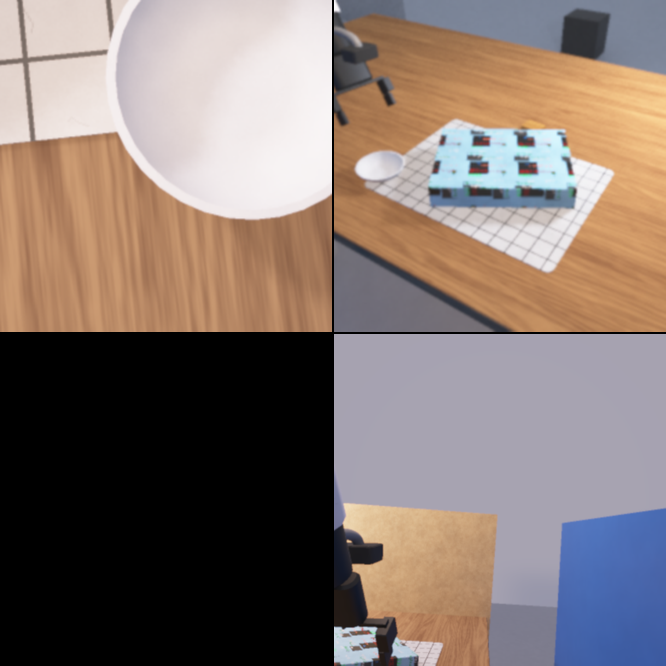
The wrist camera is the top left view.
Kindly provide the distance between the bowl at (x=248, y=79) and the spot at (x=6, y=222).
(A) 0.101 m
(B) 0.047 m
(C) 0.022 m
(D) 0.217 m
A
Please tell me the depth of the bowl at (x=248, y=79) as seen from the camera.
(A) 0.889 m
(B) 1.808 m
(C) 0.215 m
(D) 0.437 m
C
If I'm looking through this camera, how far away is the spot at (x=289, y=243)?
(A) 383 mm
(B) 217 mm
B
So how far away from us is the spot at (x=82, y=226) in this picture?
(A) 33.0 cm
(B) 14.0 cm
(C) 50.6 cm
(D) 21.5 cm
D
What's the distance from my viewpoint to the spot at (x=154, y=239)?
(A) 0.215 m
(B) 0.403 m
A
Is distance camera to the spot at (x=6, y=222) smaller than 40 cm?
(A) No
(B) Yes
B
